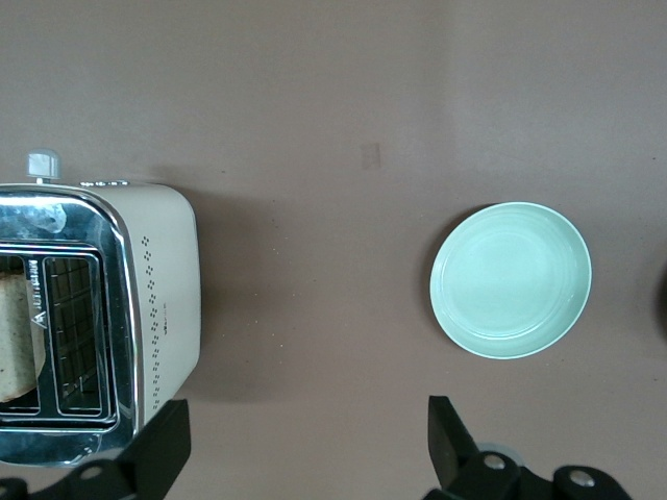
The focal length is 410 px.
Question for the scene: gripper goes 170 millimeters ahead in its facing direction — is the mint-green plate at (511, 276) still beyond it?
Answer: Yes.
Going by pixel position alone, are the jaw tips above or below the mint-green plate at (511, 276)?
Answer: Below.
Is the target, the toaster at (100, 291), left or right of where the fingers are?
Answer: Left.
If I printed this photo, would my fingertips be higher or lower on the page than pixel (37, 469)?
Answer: Higher.
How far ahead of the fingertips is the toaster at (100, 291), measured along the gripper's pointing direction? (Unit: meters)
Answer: 0.163 meters.
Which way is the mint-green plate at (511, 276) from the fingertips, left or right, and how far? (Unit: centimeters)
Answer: 23.0 centimeters right.
